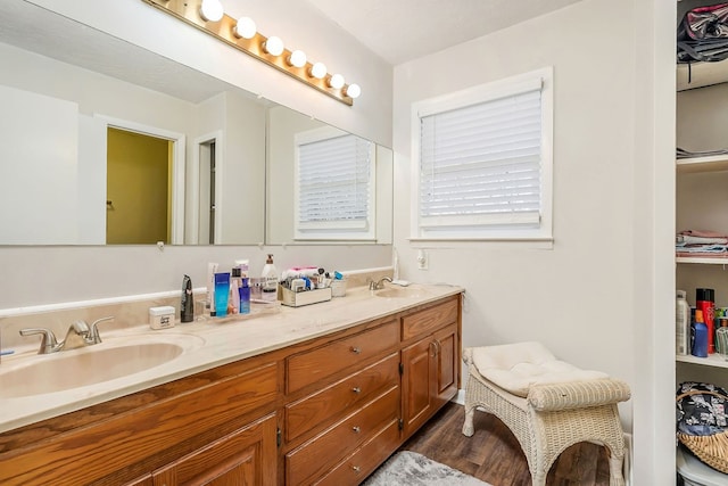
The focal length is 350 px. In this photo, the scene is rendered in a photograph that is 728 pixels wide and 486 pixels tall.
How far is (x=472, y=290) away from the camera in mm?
2314

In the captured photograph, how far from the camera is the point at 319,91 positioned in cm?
207

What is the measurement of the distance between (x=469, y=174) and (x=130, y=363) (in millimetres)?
2098

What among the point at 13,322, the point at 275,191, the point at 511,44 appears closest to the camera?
the point at 13,322

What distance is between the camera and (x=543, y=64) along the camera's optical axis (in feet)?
6.82

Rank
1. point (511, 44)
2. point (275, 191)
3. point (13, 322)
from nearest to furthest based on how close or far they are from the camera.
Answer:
point (13, 322)
point (275, 191)
point (511, 44)

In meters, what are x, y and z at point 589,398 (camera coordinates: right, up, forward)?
(0.92, -0.64, 1.41)

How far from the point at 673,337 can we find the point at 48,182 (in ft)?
7.52

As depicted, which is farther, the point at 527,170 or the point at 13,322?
the point at 527,170

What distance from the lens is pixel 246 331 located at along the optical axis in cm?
121

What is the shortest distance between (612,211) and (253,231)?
6.26 feet

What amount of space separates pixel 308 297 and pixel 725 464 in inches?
67.6

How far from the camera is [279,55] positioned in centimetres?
177

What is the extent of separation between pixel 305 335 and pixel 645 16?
6.06 feet

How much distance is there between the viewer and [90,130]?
1189 millimetres

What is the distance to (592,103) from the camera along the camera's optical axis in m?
1.93

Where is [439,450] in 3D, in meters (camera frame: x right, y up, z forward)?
(0.40, -1.10, 1.84)

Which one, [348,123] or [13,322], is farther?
[348,123]

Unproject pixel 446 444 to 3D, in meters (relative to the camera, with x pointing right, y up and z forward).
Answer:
(0.45, -1.10, 1.89)

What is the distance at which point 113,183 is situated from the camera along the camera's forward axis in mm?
1247

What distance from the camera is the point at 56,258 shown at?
3.66ft

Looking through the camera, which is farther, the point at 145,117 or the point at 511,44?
the point at 511,44

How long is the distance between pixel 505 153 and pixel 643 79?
79cm
